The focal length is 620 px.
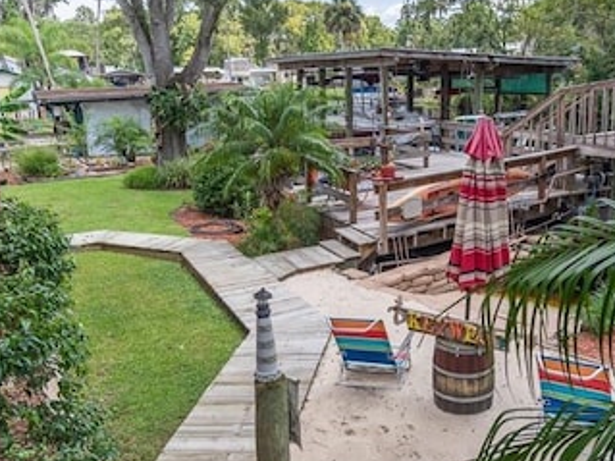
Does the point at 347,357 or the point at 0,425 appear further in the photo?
the point at 347,357

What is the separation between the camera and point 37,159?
18863 mm

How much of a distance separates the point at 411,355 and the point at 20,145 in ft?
58.2

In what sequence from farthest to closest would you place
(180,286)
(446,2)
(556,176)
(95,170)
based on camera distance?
(446,2) > (95,170) > (556,176) > (180,286)

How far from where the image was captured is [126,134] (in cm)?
2066

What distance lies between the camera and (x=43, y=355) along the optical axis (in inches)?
156

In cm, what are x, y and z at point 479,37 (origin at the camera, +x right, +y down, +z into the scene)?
(867, -969, 3013)

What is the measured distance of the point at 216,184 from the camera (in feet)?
42.0

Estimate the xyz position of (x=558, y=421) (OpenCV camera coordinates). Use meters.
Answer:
(0.50, 0.38, 1.18)

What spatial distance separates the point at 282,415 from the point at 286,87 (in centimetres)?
773

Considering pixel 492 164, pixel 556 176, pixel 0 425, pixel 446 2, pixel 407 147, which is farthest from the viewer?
pixel 446 2

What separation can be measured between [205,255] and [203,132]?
17.0ft

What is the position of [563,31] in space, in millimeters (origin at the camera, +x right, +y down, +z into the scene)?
(8934, -6909, 20497)

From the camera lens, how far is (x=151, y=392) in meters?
6.15

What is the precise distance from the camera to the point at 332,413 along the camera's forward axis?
18.3 feet

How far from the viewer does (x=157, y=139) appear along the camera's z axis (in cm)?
1743

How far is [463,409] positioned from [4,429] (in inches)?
136

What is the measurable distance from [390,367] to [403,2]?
43.0 meters

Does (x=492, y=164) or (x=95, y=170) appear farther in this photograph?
(x=95, y=170)

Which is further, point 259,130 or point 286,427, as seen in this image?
point 259,130

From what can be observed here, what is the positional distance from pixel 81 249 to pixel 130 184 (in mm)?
5847

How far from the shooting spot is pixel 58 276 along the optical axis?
6408mm

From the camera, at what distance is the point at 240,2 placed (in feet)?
60.3
